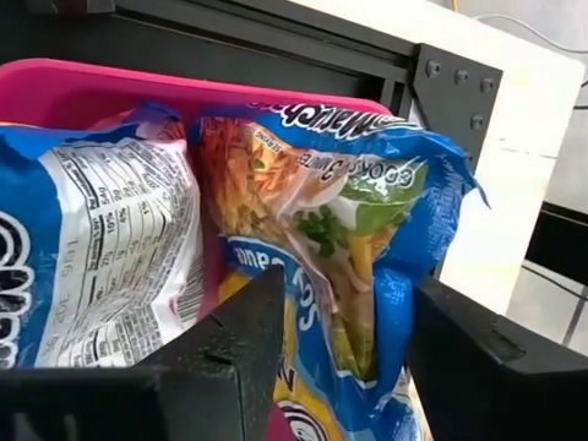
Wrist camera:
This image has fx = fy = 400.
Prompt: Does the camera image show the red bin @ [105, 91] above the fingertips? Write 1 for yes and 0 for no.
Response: 1.

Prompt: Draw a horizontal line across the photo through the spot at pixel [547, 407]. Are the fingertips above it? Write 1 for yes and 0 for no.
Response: 1.

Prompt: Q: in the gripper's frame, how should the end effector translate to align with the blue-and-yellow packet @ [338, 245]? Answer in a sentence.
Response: Slide 4mm to the left and 16mm up.

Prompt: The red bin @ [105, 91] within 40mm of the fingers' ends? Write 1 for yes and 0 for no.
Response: 0

